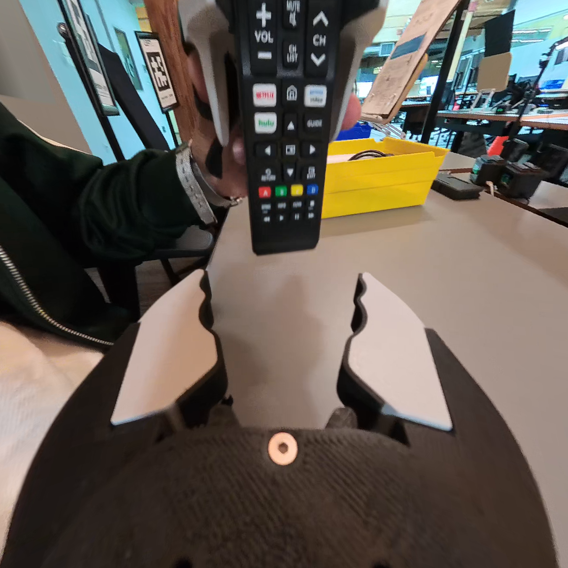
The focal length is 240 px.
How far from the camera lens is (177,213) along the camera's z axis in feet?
0.903

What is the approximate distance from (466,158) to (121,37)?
5.647 metres

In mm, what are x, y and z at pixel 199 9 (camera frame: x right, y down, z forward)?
(-30, -96, 84)

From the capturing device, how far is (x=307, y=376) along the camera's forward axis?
0.208 m

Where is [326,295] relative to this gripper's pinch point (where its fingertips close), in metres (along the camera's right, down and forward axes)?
(0.053, 0.021, 0.146)

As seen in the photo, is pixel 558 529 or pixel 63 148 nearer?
pixel 558 529

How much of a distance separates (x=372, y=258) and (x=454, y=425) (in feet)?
1.029

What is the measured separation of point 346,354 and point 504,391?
0.657ft

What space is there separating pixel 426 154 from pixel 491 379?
1.271 feet

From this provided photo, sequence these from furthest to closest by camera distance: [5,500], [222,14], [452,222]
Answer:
[452,222] → [5,500] → [222,14]

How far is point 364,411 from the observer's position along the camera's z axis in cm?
7.0

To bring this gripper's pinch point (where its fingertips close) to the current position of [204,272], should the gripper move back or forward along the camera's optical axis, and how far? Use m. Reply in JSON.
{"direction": "back", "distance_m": 0.026}

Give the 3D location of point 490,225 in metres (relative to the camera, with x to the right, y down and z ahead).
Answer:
(0.357, -0.101, 0.412)

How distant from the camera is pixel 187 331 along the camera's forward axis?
3.34 inches

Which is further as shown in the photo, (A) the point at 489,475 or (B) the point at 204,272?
(B) the point at 204,272

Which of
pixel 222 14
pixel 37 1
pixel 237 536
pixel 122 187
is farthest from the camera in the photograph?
pixel 37 1

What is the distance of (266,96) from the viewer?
10.6 centimetres

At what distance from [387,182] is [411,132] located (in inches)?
173.69

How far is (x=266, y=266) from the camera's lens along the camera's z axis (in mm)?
349

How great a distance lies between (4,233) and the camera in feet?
0.644

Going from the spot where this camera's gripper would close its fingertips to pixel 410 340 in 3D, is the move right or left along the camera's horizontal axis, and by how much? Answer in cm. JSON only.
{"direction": "right", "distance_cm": 4.4}

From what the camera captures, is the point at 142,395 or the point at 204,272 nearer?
the point at 142,395

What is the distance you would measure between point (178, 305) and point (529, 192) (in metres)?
0.703

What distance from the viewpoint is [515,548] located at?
0.136 ft

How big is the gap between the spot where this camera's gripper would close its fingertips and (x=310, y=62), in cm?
9.9

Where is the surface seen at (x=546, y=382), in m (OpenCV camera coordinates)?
(0.213, 0.079, 0.193)

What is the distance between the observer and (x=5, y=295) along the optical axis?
0.626 feet
